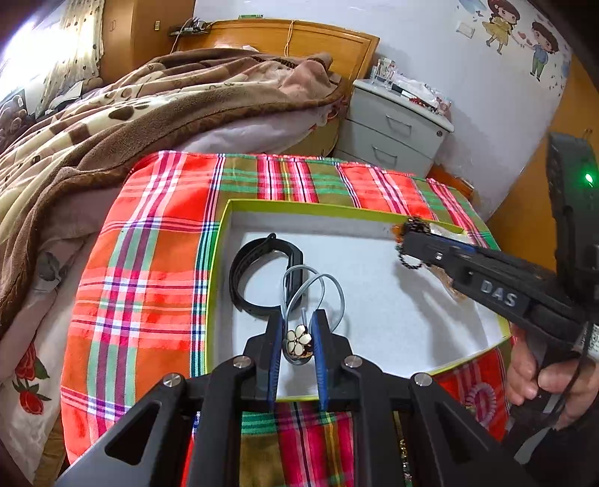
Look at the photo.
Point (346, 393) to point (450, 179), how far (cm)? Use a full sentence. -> Point (346, 393) and point (450, 179) are 119 centimetres apart.
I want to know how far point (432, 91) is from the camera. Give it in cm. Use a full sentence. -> As far as I can tell, point (432, 91) is 72 centimetres from the camera.
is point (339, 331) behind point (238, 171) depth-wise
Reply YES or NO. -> NO
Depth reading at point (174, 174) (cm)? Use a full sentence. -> Seen from the camera, point (174, 174) lies at a depth of 23 centimetres.
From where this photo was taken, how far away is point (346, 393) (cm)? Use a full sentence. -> Point (346, 393) appears at a camera distance of 7 centimetres.
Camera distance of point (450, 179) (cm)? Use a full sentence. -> The range from the camera to point (450, 179) is 90 centimetres.
